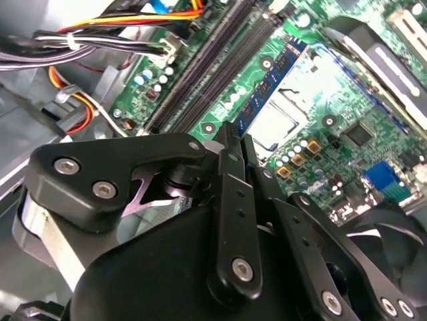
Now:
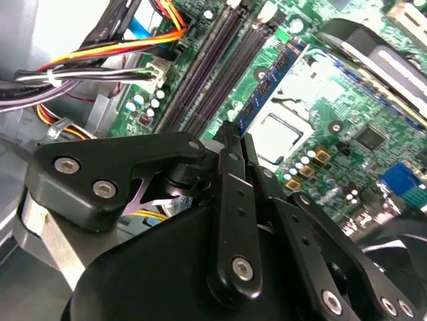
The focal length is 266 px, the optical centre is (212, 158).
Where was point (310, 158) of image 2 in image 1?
[302, 148]
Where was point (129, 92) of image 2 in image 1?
[138, 66]
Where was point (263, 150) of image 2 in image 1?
[259, 136]
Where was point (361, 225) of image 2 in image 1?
[342, 217]
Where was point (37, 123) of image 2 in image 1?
[47, 86]
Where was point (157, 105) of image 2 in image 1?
[165, 81]
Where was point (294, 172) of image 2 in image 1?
[286, 159]
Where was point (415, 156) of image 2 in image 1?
[398, 156]
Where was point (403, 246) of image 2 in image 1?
[379, 235]
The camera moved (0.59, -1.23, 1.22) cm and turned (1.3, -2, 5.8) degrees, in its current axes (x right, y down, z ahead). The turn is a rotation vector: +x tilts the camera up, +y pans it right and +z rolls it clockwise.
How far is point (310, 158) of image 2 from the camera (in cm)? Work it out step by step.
Match in image 1: (302, 148)
Lens distortion: small
Without the rotation = (302, 148) rotated by (-1.3, 2, -5.8) degrees = (311, 144)
Parallax in y = 144 - 158 = -14 px
Pixels from centre = 144 - 158 = -14 px
Depth = (focal length * move down - pixels from centre * move ahead) / parallax = (266 * (-1.23) - (-14) * 1.22) / (-14) = (-327.18 - (-17.08)) / (-14) = -310.1 / (-14) = 22.2 cm
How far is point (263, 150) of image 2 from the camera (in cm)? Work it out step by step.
Match in image 1: (259, 136)
Lens distortion: small
Without the rotation = (259, 136) rotated by (-1.3, 2, -5.8) degrees = (266, 137)
Parallax in y = 137 - 150 = -13 px
Pixels from centre = 137 - 158 = -21 px
Depth = (focal length * move down - pixels from centre * move ahead) / parallax = (266 * (-1.23) - (-21) * 1.22) / (-13) = (-327.18 - (-25.62)) / (-13) = -301.56 / (-13) = 23.2 cm
